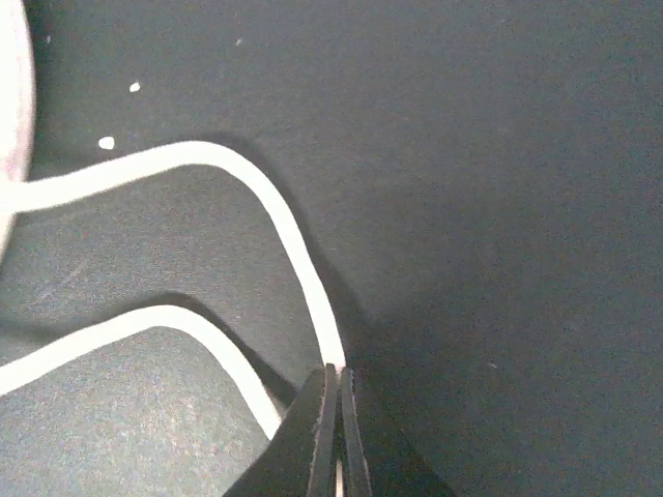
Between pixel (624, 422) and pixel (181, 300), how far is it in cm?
Roughly 11.4 cm.
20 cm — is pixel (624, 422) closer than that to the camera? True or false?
True.
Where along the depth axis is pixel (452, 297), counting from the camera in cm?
Roughly 10.1 cm.
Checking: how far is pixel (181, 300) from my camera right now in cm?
Roughly 11.1 cm.
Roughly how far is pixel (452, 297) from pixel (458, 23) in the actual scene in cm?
Roughly 7.0 cm.
